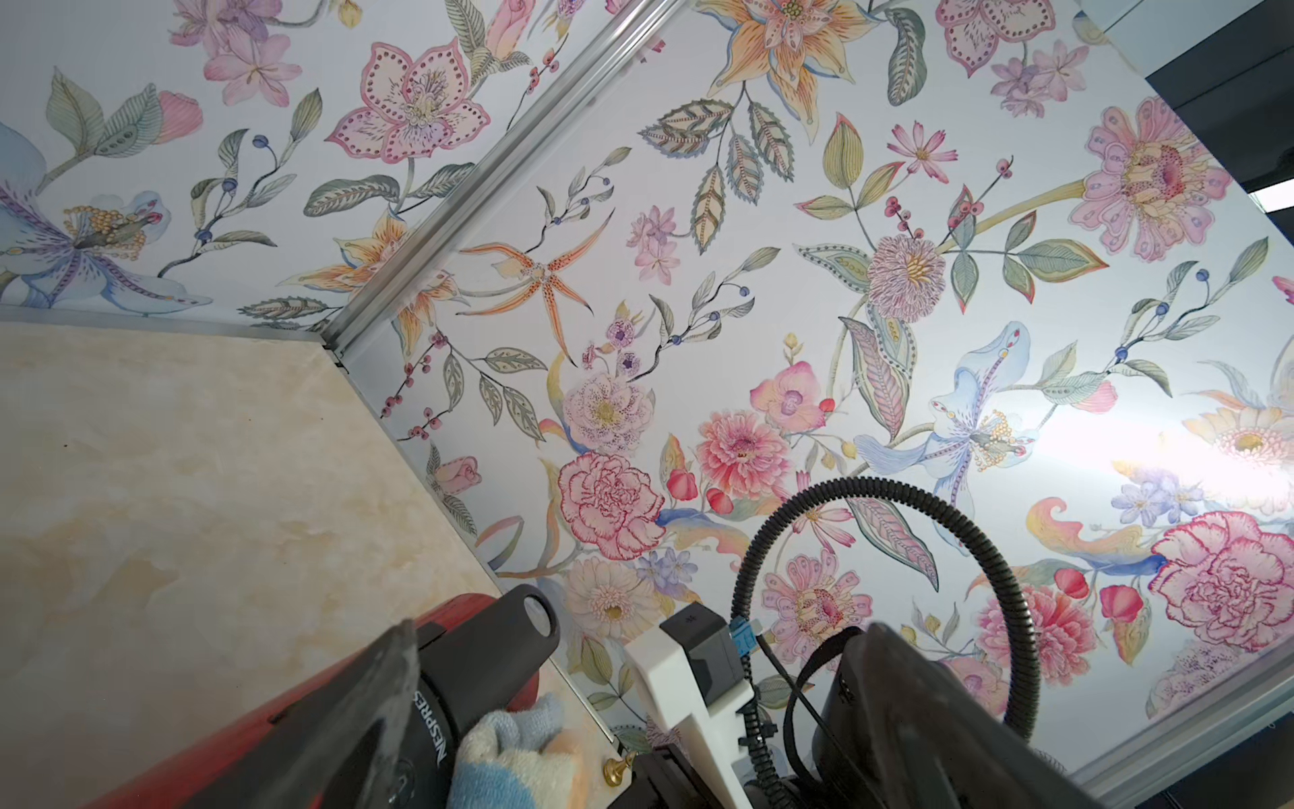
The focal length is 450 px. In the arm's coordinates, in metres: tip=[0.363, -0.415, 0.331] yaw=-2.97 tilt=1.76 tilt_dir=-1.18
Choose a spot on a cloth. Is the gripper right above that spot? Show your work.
Cloth: pixel (519, 768)
Going straight down, the gripper lands: below the picture
Gap right in the picture ≈ 0.044 m
Gap up in the picture ≈ 0.068 m
Picture right, in the arm's axes = (cos(yaw), sin(yaw)) = (cos(-2.97), sin(-2.97)) = (-0.985, -0.171)
Picture up, in the arm's axes = (-sin(yaw), cos(yaw)) = (0.171, -0.985)
Move = gap right * picture right + gap up * picture up = 0.044 * (-0.985, -0.171) + 0.068 * (0.171, -0.985) = (-0.032, -0.075) m
Target = tip + move = (0.363, -0.415) + (-0.032, -0.075) = (0.331, -0.490) m
Length of the move = sqrt((-0.032)^2 + (-0.075)^2) = 0.082 m
Lined up (within 0.02 m)? 0.082 >= 0.02, so no
